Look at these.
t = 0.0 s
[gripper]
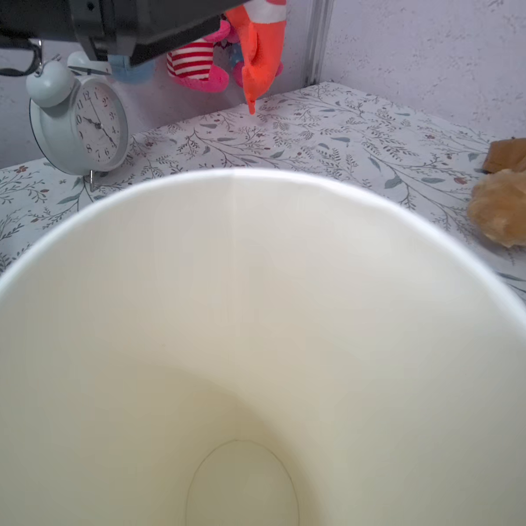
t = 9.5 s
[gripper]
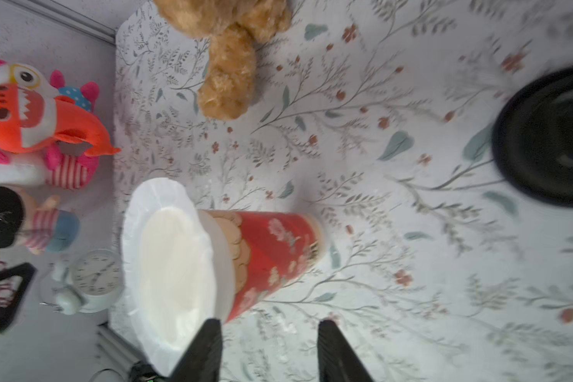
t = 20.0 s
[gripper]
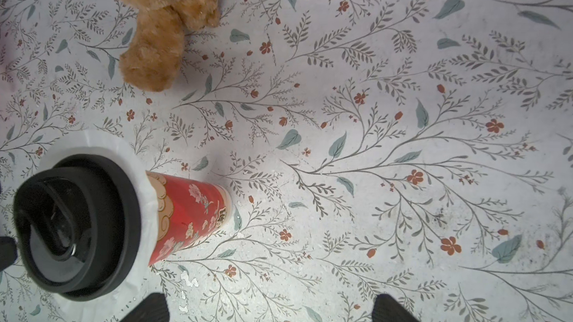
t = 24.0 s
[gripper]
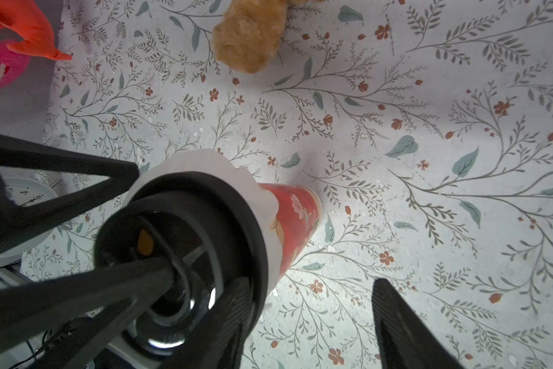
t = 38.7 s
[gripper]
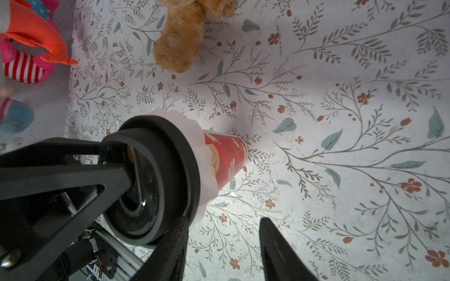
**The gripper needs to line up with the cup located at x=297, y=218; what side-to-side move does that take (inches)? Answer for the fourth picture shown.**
0.5 inches to the left

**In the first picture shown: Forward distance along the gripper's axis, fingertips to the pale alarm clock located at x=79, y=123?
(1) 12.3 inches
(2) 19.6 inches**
(1)

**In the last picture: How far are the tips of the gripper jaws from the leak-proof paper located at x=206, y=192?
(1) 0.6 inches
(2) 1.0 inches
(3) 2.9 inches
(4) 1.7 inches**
(2)

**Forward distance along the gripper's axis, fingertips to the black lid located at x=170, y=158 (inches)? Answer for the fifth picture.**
0.8 inches

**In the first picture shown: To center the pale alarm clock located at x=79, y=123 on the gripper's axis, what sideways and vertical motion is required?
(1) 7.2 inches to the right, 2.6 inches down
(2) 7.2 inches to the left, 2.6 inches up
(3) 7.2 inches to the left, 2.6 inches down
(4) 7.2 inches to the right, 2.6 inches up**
(2)

